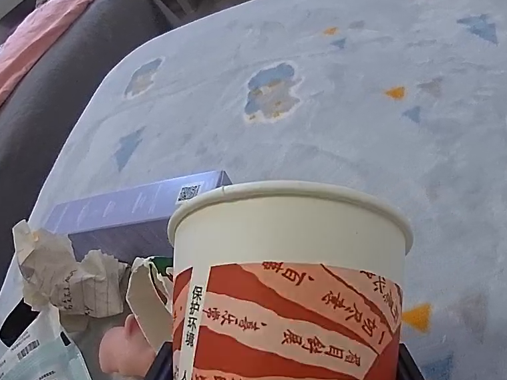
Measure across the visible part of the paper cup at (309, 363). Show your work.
Actual size ≈ 5.4 cm
Edge pixels: (174, 368), (397, 360)
Size in pixels = √((397 - 174)² + (368 - 360)²) = 223 px
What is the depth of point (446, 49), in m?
0.290
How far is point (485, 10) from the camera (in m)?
0.308
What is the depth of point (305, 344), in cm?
8.3
